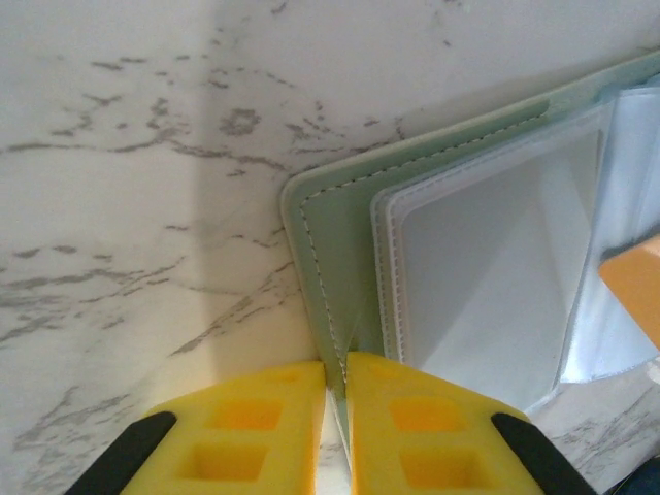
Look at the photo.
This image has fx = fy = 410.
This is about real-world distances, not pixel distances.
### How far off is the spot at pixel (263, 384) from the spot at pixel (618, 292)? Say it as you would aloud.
four inches

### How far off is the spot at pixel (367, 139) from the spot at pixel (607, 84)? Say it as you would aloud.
three inches

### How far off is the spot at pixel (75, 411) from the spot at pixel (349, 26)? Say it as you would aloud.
three inches

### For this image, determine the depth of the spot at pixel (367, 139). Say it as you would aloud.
three inches

